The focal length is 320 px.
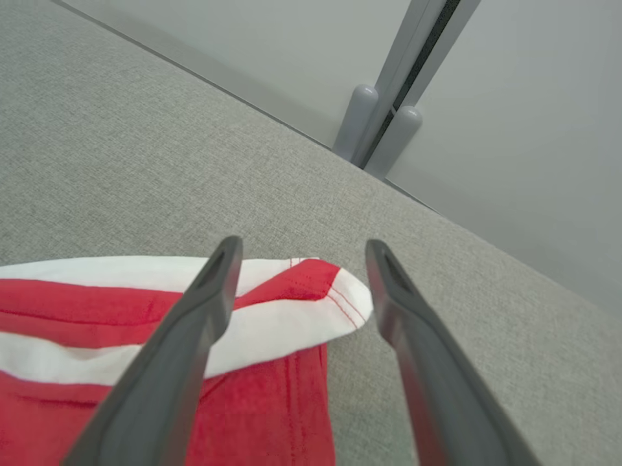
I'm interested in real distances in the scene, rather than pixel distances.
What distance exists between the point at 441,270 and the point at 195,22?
1.831ft

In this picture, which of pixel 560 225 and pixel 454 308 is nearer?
pixel 454 308

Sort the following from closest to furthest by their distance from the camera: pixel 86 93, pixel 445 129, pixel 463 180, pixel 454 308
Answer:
pixel 454 308
pixel 86 93
pixel 445 129
pixel 463 180

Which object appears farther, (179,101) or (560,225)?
(560,225)

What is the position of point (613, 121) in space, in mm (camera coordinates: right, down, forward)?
(321, -119, 325)

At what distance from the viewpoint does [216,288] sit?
0.272ft

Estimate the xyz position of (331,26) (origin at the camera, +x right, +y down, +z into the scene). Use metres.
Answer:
(0.027, -0.269, 0.404)

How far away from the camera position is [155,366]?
62mm

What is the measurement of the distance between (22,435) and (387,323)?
139 millimetres

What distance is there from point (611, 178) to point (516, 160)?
4.07 inches

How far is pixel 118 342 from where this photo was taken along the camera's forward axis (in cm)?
14.3

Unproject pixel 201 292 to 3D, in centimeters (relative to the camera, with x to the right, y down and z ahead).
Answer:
(-2.8, 1.5, 8.2)

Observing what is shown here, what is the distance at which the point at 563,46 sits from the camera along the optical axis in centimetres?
30.1

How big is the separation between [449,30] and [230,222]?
0.34 m

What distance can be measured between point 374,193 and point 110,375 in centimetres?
19.0

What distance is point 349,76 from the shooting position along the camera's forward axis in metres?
0.45

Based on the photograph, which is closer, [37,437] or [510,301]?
[37,437]

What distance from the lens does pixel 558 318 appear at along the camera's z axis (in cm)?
21.5

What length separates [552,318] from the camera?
21.4cm

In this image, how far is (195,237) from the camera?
18.2 centimetres

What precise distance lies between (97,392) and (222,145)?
16.4cm

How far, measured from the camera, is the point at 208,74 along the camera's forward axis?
59.1 cm

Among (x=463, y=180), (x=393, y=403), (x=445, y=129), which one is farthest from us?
(x=463, y=180)
